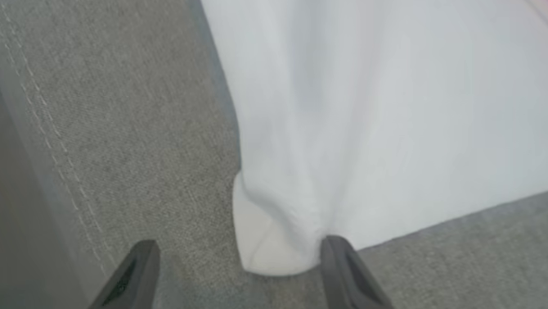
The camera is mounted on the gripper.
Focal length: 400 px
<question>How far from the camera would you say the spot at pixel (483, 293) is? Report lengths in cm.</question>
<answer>Approx. 11.2 cm.</answer>
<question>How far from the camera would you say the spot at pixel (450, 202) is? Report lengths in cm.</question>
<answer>Approx. 11.5 cm.</answer>
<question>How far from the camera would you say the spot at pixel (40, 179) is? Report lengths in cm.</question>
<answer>Approx. 12.9 cm.</answer>
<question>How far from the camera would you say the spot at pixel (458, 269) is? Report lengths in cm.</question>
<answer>Approx. 11.3 cm.</answer>
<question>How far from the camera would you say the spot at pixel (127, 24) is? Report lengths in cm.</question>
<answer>Approx. 13.3 cm.</answer>
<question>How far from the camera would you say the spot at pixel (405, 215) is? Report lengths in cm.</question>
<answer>Approx. 11.5 cm.</answer>
